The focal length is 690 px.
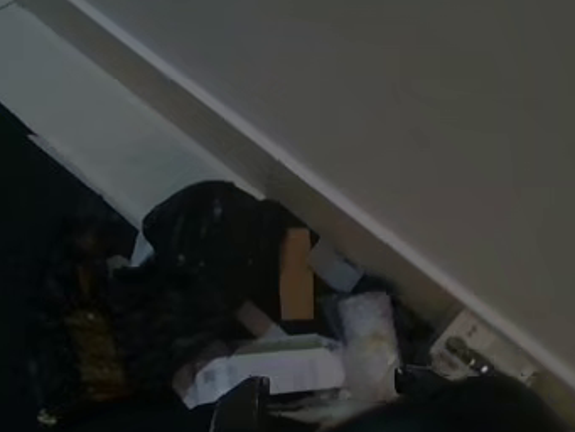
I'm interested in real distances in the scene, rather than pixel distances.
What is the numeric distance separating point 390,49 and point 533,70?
0.136 m

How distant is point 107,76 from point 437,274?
55.2 cm

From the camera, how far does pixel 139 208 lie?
2.892 ft

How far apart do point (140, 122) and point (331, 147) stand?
31.2 centimetres

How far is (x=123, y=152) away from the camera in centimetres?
92.7

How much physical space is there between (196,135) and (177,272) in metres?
0.251

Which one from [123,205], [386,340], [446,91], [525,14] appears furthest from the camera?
[123,205]

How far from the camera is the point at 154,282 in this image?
0.755 metres

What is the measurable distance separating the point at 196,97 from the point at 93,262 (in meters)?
0.268

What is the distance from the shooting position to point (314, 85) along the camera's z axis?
0.739 meters

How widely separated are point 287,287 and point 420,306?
0.534 ft

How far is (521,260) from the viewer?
0.695 metres

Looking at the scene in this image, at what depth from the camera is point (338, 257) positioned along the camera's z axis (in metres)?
0.850

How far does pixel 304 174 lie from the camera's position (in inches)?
32.99

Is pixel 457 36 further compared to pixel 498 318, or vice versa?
pixel 498 318

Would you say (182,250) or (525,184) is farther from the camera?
(182,250)

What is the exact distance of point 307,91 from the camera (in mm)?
756

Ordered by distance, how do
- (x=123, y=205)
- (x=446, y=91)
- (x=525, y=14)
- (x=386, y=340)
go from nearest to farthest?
(x=525, y=14), (x=446, y=91), (x=386, y=340), (x=123, y=205)

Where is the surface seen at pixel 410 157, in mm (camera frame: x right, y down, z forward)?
(127, -59, 709)

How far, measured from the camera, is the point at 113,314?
2.384 ft

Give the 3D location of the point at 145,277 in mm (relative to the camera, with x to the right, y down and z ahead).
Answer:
(-159, 69, 757)

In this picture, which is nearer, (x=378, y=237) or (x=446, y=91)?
(x=446, y=91)

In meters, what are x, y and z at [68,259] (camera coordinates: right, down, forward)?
(-0.242, 0.048, 0.745)
